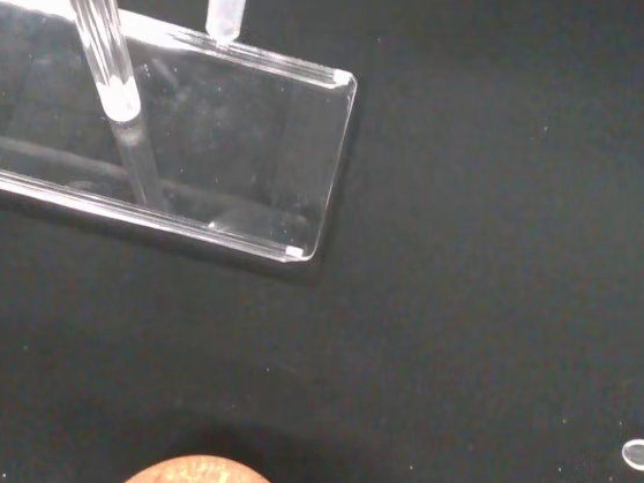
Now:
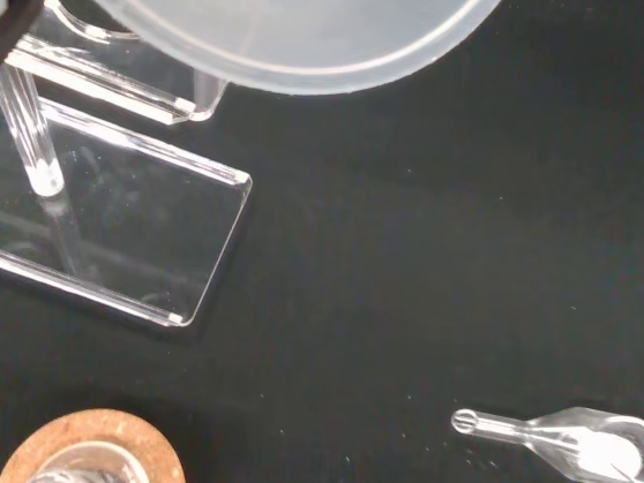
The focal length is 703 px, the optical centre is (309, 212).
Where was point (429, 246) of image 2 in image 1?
[577, 225]
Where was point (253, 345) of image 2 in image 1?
[368, 356]
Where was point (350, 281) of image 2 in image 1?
[481, 273]
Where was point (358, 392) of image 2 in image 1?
[500, 414]
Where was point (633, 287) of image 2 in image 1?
out of view
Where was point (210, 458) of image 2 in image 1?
out of view
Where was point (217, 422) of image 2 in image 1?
[331, 454]
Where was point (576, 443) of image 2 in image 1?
out of view
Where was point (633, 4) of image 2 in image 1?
out of view
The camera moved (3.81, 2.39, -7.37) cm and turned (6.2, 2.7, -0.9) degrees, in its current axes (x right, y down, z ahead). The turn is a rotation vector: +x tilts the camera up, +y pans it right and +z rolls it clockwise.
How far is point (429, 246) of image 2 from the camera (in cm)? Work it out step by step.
In image 1: (577, 225)
Lens distortion: small
Corrected for the turn = (577, 225) rotated by (-6.2, -2.7, 0.9) degrees = (541, 305)
Parallax in x = 541 - 429 = 112 px
Pixels from centre = 541 - 309 = 232 px
Depth = (focal length × move right - pixels from centre × move ahead) / parallax = (703 × 3.81 - 232 × (-7.37)) / 112 = (2678.43 - (-1709.84)) / 112 = 4388.27 / 112 = 39.2 cm
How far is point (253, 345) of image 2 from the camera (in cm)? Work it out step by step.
In image 1: (368, 356)
Lens distortion: small
Corrected for the turn = (368, 356) rotated by (-6.2, -2.7, 0.9) degrees = (333, 438)
Parallax in y = 438 - 345 = 93 px
Pixels from centre = 438 - 212 = 226 px
Depth = (focal length × move down - pixels from centre × move ahead) / parallax = (703 × 2.39 - 226 × (-7.37)) / 93 = (1680.17 - (-1665.62)) / 93 = 3345.79 / 93 = 36.0 cm
